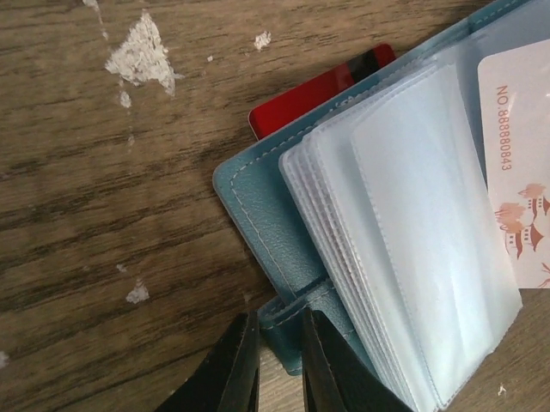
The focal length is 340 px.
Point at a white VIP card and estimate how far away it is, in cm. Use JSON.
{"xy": [514, 76], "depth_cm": 9.7}
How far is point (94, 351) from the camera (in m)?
0.08
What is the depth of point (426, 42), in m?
0.11
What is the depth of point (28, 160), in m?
0.07
